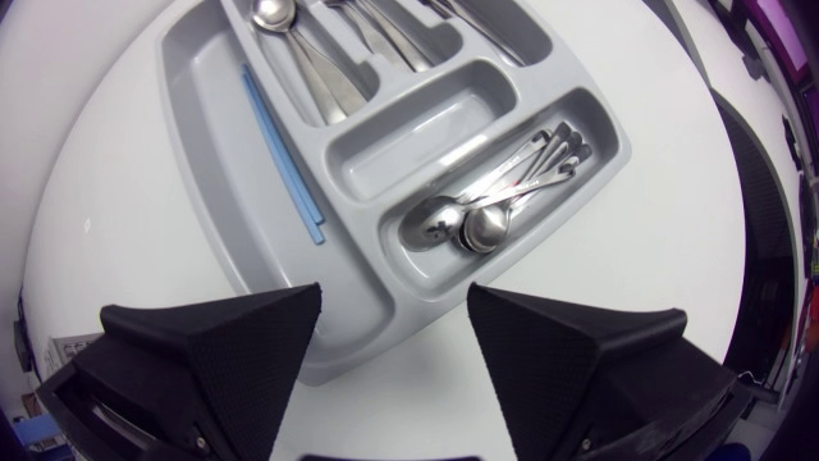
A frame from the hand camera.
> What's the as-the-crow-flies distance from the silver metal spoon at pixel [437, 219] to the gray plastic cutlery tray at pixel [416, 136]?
5.9 cm
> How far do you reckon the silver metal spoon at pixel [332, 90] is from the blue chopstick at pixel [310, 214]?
9.9 cm
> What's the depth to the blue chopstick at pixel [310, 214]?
19.5 cm
